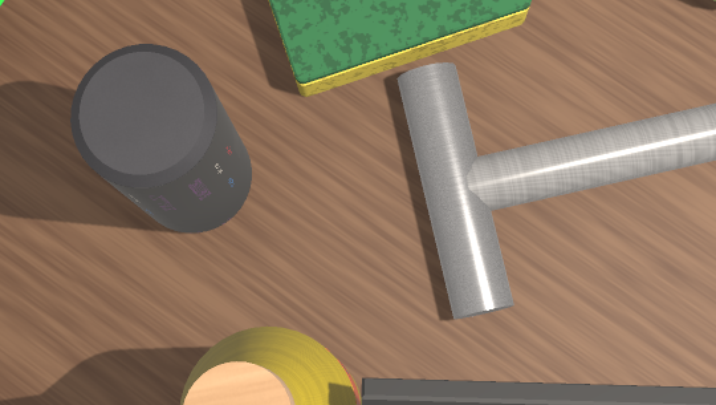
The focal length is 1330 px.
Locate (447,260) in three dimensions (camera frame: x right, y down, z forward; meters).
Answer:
(0.039, 0.025, 0.578)

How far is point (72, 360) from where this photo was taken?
59.6 cm

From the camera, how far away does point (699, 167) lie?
1.978 feet

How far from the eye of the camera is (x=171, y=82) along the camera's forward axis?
0.48 metres

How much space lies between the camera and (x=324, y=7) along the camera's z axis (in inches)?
23.04

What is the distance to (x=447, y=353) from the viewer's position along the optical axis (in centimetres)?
59.3

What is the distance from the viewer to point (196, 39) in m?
0.62

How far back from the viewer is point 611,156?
57.9 centimetres

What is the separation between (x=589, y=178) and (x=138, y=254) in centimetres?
20.4

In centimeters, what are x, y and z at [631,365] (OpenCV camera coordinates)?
(12.1, 7.2, 59.0)

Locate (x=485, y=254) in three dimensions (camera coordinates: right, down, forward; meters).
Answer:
(0.055, 0.022, 0.574)

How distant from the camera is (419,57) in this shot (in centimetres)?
60.9

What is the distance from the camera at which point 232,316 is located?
0.60m
